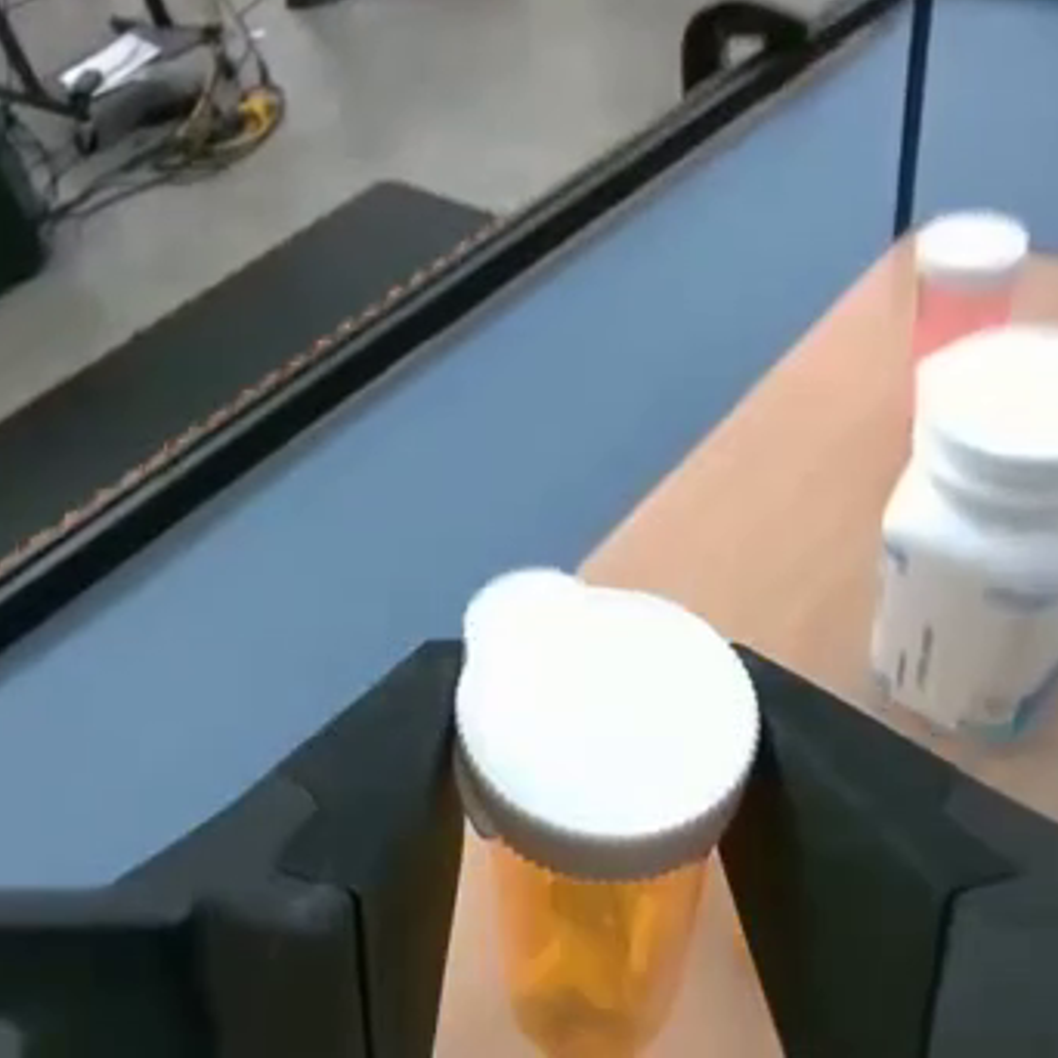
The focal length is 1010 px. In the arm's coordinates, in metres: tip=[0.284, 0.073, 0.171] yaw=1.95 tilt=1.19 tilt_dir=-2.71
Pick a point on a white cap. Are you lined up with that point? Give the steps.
White cap: at (601, 756)
Where the gripper would land, going straight down: (587, 685)
Error right in the image: about 0.001 m
Error up in the image: about -0.021 m
Image right, in the arm's axes = (cos(yaw), sin(yaw)) = (cos(1.95), sin(1.95)) = (-0.370, 0.929)
Image up, in the arm's axes = (-sin(yaw), cos(yaw)) = (-0.929, -0.370)
Move = error right * image right + error up * image up = 0.001 * (-0.370, 0.929) + (-0.021) * (-0.929, -0.370) = (0.019, 0.009) m
Target = tip + move = (0.284, 0.073) + (0.019, 0.009) = (0.303, 0.082) m
Distance to move = sqrt(0.019^2 + 0.009^2) = 0.021 m
Lined up (within 0.02 m)? 0.021 >= 0.02, so no
